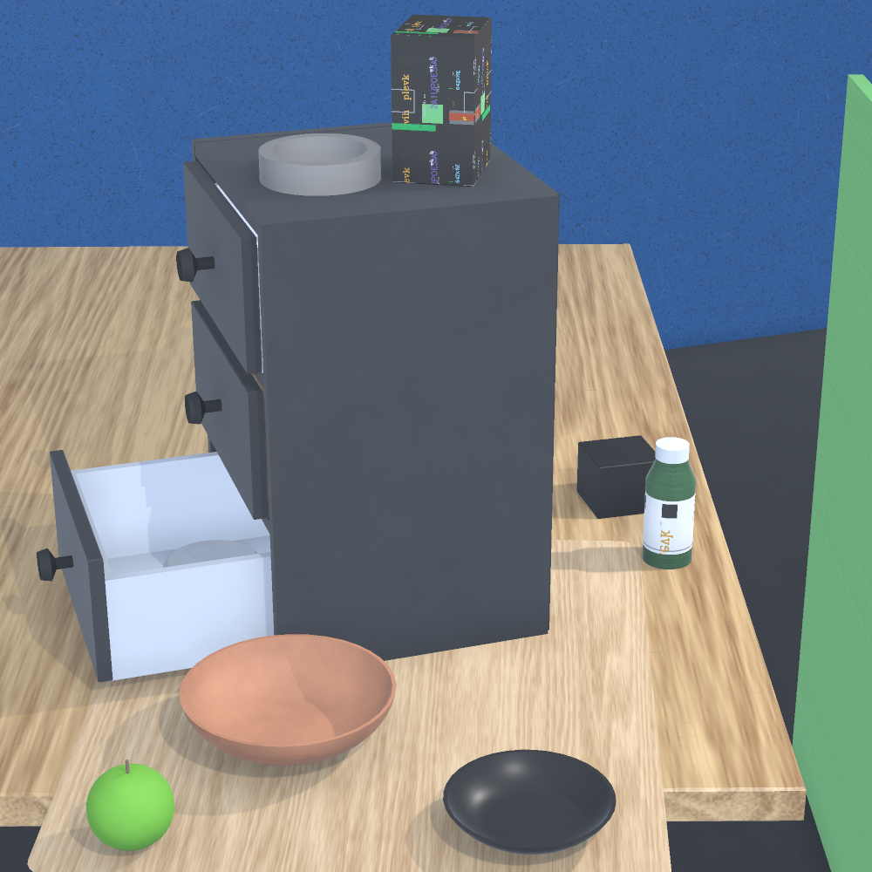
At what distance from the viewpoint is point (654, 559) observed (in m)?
1.76

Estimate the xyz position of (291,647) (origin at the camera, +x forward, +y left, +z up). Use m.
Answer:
(1.569, 0.116, -0.170)

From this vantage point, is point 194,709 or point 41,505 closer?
point 194,709

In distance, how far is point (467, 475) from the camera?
1.57m

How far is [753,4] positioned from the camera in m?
4.26

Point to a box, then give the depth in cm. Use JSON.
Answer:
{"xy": [441, 99], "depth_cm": 150.2}

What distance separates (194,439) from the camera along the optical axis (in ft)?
6.67

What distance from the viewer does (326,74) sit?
399.5 centimetres

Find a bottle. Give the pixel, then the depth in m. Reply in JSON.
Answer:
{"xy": [669, 507], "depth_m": 1.739}

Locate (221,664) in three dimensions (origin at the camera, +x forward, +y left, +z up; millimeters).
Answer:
(1547, 170, -181)

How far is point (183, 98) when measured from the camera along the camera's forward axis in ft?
12.84

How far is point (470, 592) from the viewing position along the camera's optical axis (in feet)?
5.30

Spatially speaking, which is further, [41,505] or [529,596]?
[41,505]

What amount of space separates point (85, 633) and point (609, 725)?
0.44 m

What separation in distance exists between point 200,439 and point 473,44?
0.69m

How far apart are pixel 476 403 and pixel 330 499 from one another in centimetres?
13.9

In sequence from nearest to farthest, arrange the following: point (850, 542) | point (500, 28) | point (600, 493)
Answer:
1. point (600, 493)
2. point (850, 542)
3. point (500, 28)

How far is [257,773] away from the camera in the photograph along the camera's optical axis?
4.801 feet

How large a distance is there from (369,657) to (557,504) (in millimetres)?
402
